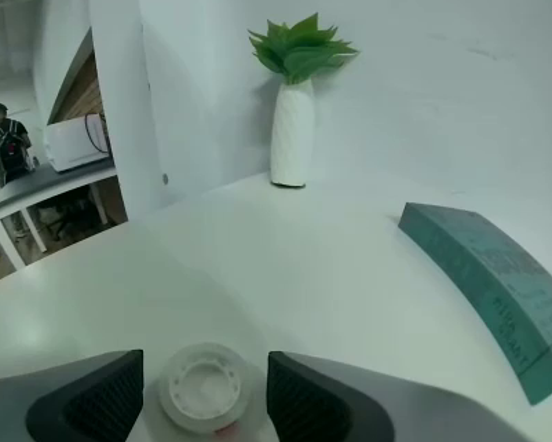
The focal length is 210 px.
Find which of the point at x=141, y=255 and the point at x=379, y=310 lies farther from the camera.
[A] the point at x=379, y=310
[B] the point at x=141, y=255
B
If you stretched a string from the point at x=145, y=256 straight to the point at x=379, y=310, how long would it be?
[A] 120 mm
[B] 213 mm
B
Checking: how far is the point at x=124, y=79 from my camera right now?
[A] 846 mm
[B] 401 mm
B
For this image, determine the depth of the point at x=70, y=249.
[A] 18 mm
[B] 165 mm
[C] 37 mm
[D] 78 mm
B
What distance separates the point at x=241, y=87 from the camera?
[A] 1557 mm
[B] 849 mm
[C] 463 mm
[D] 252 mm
C
